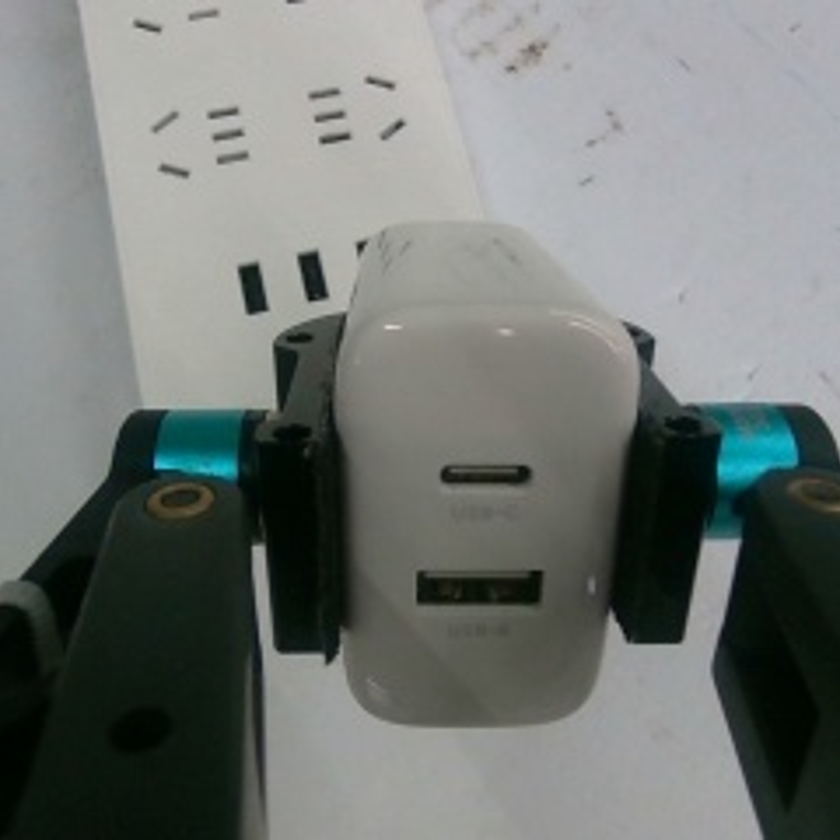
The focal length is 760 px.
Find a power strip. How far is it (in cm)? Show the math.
Location: (278, 127)
Edges: (115, 212), (464, 157)
Span in pixels = sqrt((464 - 115)^2 + (212 - 157)^2) = 353 px
Actual span: about 8.5 cm
Distance = focal length * actual span / span in pixels = 760 * 8.5 / 353 = 18.3 cm
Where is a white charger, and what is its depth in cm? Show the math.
Location: (484, 386)
Edges: (344, 476), (624, 476)
Span in pixels = 624 - 344 = 280 px
Actual span: about 3.1 cm
Distance = focal length * actual span / span in pixels = 760 * 3.1 / 280 = 8.4 cm
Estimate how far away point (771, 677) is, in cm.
7.0
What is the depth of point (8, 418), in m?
0.197
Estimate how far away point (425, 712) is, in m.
0.096
